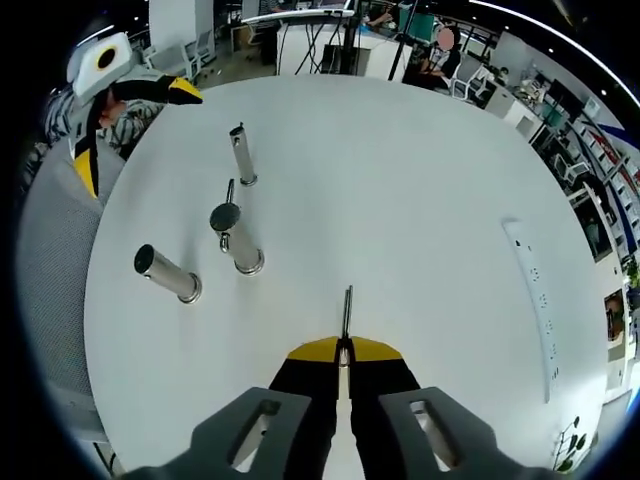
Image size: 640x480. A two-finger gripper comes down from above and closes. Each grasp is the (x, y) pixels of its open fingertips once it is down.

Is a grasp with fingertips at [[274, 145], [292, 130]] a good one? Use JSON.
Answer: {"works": false, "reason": "misses"}

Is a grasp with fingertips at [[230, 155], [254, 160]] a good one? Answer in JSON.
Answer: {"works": true}

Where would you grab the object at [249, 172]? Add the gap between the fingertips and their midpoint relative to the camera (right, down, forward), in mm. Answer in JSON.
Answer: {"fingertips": [[224, 163], [260, 152]], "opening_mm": 35, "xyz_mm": [-84, -81, 173]}

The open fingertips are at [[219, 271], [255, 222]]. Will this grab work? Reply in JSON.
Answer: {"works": true}

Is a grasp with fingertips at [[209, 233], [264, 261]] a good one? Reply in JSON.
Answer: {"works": true}

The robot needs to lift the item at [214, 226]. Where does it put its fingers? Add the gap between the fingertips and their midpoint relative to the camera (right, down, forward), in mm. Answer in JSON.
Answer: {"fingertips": [[210, 249], [267, 235]], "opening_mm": 43, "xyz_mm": [-64, -1, 134]}

